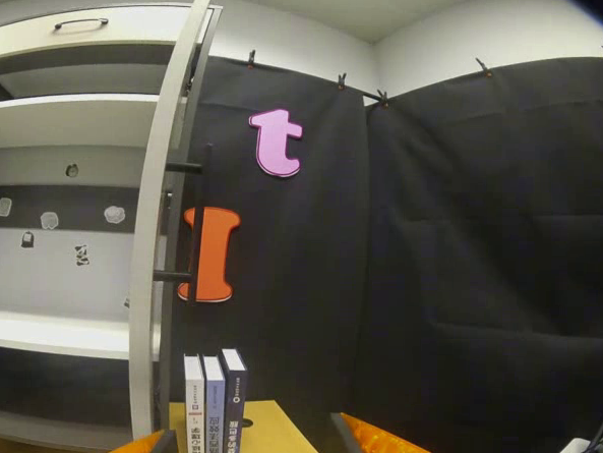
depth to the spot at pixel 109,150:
70.5 centimetres.
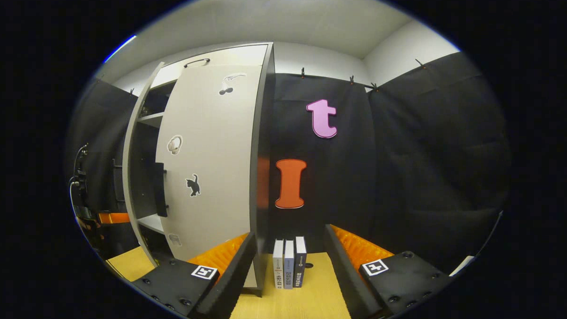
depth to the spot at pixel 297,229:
87.5 centimetres.
